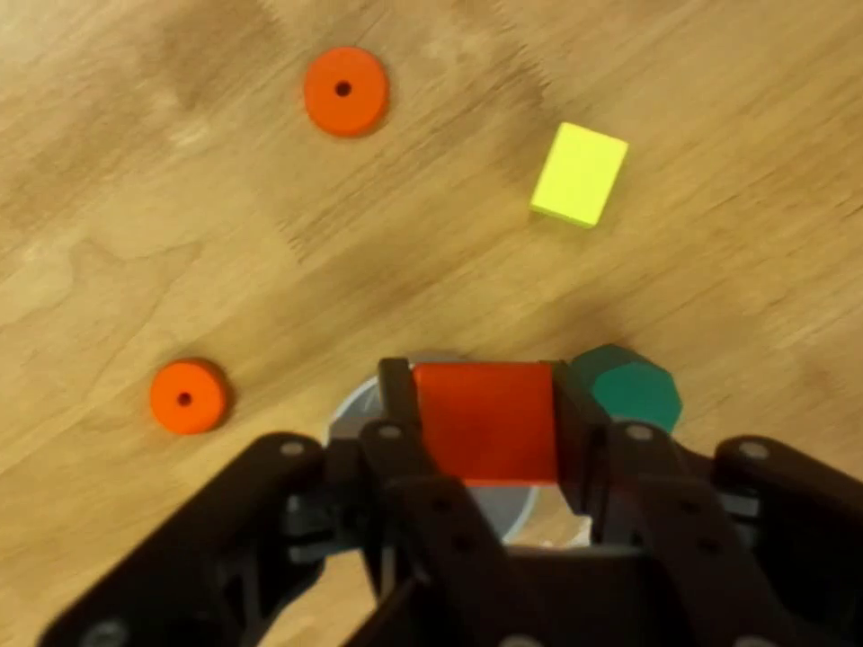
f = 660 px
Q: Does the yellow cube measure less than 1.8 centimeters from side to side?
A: no
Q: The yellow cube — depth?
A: 26.3 centimeters
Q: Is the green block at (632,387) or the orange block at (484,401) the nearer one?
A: the orange block
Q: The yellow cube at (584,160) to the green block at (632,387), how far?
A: 9.3 centimeters
